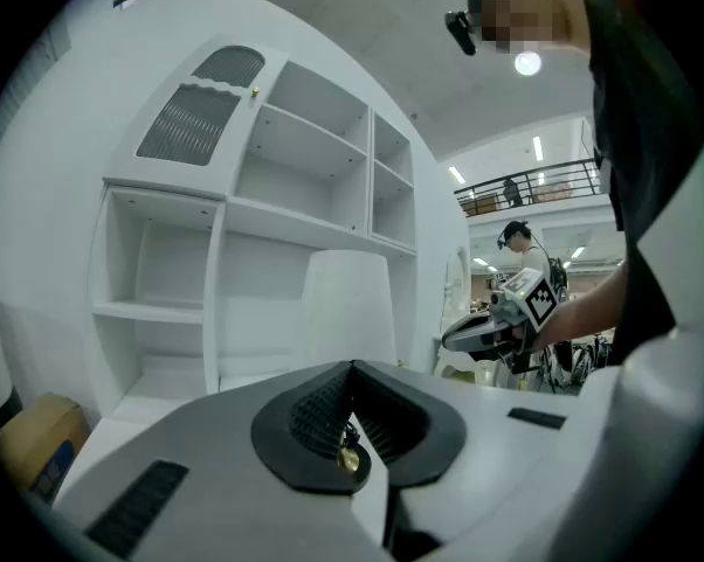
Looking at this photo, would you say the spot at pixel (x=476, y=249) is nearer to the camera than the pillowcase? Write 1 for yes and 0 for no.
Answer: I don't see any pillowcase in this image.
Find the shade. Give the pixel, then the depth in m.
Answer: (x=347, y=306), 0.199 m
